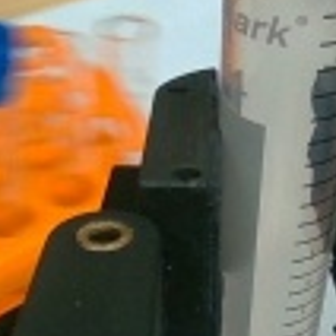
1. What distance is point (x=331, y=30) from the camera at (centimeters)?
6.2
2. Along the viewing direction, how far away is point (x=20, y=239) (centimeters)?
21.9
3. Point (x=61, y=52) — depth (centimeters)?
29.4
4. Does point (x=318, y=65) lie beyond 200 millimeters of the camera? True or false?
false
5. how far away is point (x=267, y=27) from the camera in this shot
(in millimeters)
63
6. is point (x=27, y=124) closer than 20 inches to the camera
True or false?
true
